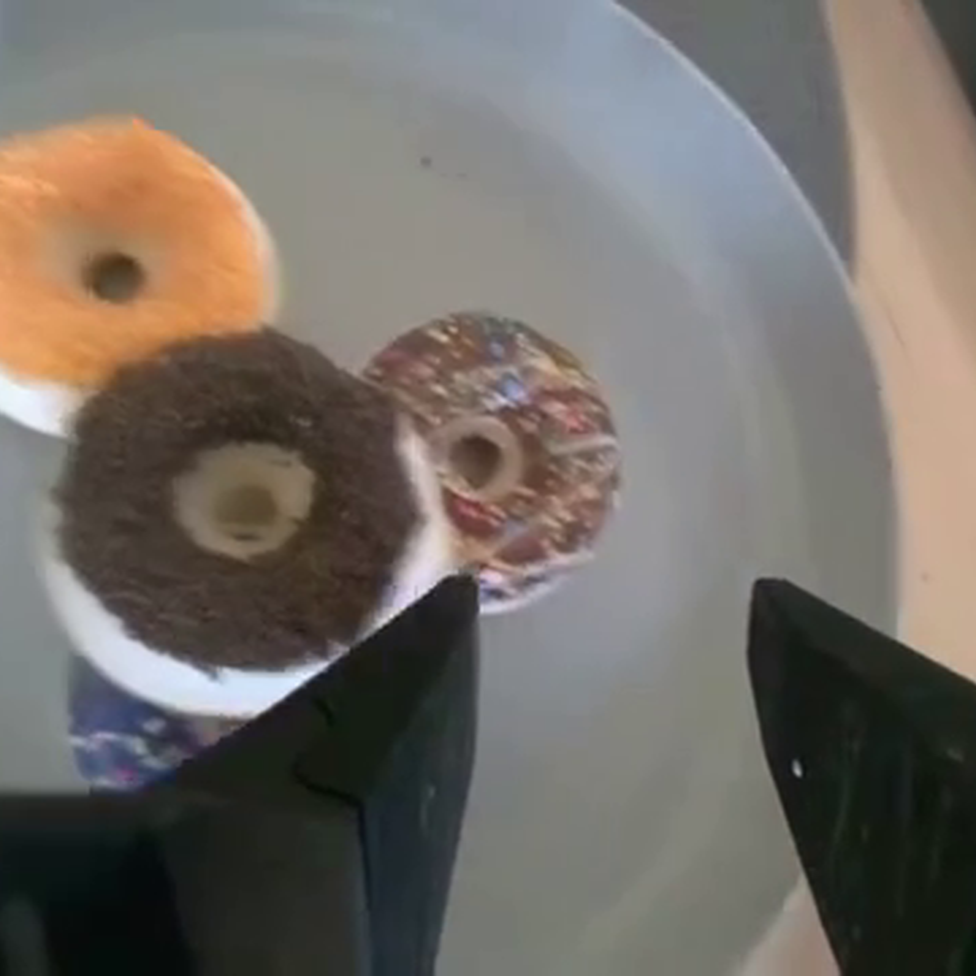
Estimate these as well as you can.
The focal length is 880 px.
Suppose the picture is rotated 270 degrees counterclockwise. Is the tiny orange donut near <98, 258> then in the top or bottom half? -> Top.
Dragging a cursor across the photo from the right edge to the left edge, which would it pass first, the chocolate donut near <497, 391> or the tiny orange donut near <98, 258>? -> The chocolate donut.
